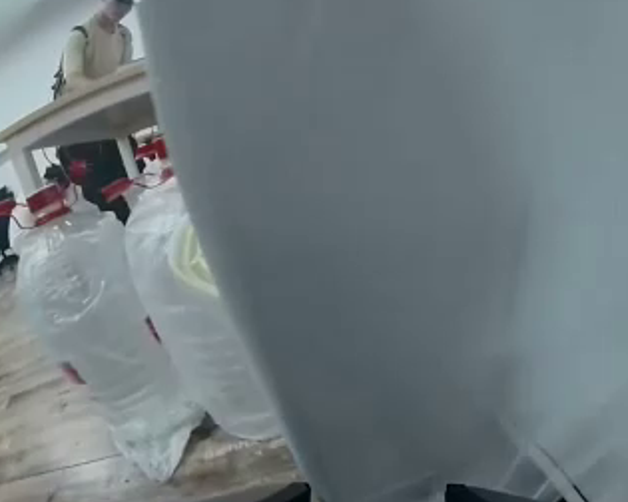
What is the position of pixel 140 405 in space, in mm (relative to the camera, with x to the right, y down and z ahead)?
(-348, 271, 505)

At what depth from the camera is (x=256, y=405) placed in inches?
18.58

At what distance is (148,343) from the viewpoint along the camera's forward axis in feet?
1.650

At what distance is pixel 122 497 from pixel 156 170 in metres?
0.585

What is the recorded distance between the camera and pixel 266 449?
1.532ft

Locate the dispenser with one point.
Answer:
(435, 144)

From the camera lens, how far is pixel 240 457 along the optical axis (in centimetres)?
46.2

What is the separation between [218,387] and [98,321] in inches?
8.62

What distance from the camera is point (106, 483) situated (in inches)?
17.77

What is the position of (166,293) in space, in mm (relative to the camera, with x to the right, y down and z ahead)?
(-196, 48, 392)

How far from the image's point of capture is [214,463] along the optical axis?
45.9cm

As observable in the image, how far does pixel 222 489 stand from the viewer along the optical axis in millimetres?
410

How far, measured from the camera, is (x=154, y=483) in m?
0.439
